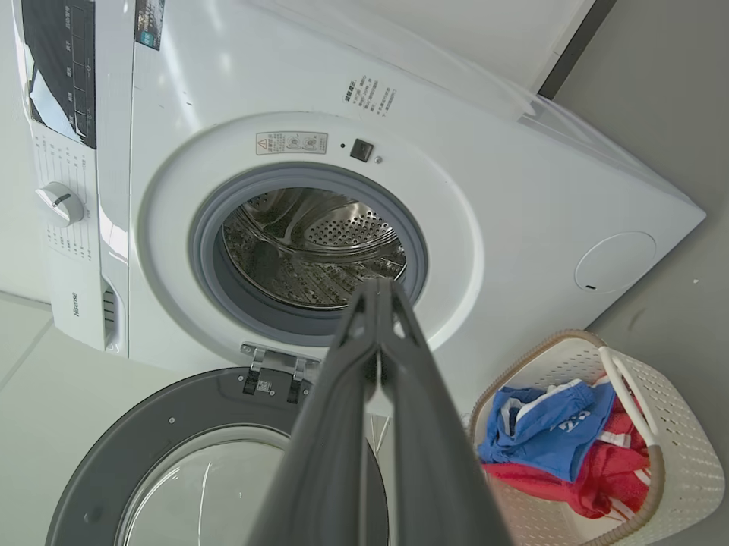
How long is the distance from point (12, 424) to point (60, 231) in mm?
1429

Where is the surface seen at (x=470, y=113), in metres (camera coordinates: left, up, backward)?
(-0.109, 0.166, -0.384)

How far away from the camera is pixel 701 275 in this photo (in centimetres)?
48.5

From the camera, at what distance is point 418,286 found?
0.558 meters

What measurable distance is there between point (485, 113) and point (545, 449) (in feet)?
1.395

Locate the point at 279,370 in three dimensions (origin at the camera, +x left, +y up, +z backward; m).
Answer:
(0.150, -0.169, -0.658)

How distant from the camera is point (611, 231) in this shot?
48.1 centimetres

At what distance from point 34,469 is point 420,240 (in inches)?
64.97

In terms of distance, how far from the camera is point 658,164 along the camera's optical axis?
23.27 inches

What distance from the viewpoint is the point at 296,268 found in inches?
36.96

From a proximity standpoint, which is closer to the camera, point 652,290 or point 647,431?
point 647,431

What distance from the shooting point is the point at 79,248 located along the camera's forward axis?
519mm

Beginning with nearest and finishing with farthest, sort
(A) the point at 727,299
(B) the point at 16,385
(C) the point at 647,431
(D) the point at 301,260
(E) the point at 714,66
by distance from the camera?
(C) the point at 647,431 → (A) the point at 727,299 → (E) the point at 714,66 → (D) the point at 301,260 → (B) the point at 16,385

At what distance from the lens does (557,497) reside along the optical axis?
1.524 ft

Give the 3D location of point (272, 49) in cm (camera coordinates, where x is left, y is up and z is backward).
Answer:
(8.6, 21.0, -34.9)

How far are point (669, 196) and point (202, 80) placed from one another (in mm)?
556

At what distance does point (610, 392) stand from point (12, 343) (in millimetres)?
2195

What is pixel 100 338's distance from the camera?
629 mm

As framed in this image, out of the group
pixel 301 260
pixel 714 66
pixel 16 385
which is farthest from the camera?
pixel 16 385

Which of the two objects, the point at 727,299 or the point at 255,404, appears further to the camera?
the point at 255,404

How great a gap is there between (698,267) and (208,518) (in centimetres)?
76.6

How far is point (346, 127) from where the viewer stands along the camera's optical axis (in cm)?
40.9
